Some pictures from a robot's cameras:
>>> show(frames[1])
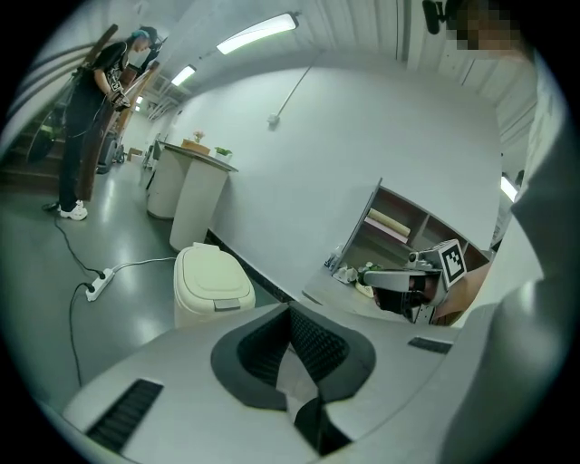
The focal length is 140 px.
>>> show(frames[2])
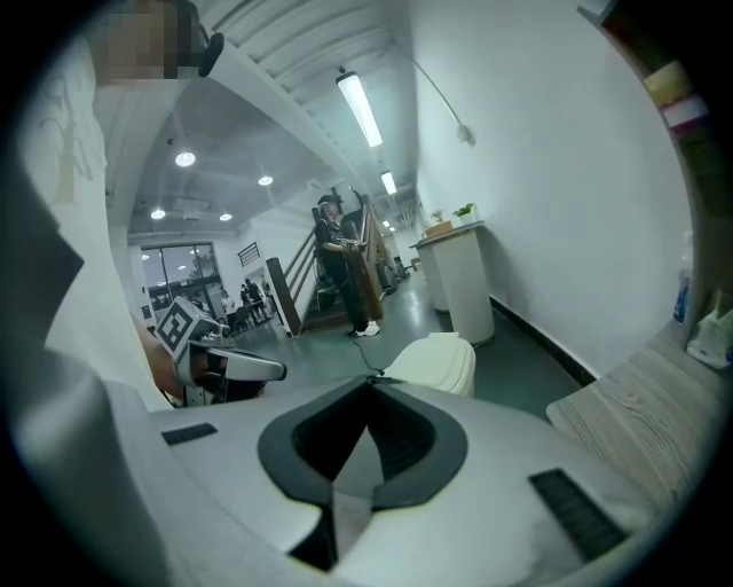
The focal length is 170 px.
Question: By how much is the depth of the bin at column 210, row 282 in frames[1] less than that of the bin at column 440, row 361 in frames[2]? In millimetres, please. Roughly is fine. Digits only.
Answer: 94

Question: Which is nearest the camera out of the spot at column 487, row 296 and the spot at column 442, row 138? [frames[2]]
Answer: spot at column 487, row 296

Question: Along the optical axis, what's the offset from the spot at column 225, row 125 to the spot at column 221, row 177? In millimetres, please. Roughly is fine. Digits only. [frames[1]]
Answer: -447

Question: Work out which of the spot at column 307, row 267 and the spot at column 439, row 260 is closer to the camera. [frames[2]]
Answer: spot at column 439, row 260

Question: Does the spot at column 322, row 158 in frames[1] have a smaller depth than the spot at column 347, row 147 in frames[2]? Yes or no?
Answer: yes

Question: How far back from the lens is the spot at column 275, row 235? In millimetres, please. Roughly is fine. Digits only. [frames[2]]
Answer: 2800

